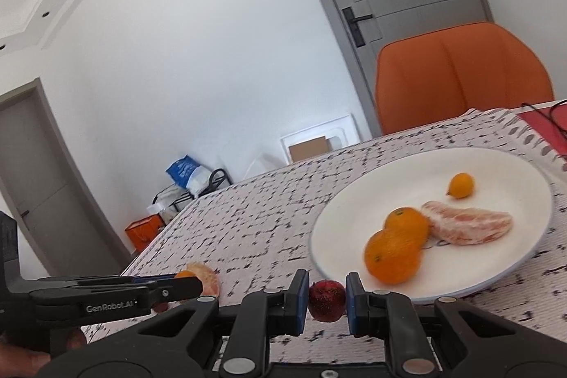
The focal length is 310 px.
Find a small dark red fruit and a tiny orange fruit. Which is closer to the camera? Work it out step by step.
Small dark red fruit: at (327, 299), depth ~ 12.0 cm
Tiny orange fruit: at (461, 184), depth ~ 27.0 cm
Comparison: 12.0 < 27.0
Answer: small dark red fruit
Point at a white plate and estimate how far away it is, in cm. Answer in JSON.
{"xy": [521, 176], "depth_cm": 22.8}
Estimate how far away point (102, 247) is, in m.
2.215
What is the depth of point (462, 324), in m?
0.072
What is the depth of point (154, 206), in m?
2.014
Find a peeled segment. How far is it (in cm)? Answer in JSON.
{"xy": [468, 222], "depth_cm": 21.8}
